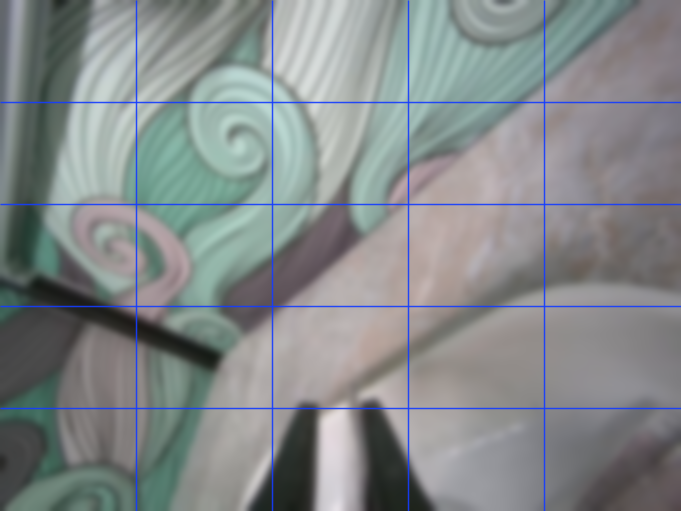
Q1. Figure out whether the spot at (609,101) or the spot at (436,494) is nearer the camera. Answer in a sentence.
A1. Between the spot at (436,494) and the spot at (609,101), the one that comes first in depth is the spot at (436,494).

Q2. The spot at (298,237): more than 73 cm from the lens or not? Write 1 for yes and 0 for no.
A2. 0

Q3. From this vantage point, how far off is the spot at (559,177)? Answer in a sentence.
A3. From where the picture was taken, the spot at (559,177) is about 19.2 cm away.

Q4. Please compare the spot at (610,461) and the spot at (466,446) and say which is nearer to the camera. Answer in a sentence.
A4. Of the spot at (466,446) and the spot at (610,461), the one nearer the lens is the spot at (610,461).

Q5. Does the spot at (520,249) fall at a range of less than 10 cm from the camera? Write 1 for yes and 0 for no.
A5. 0

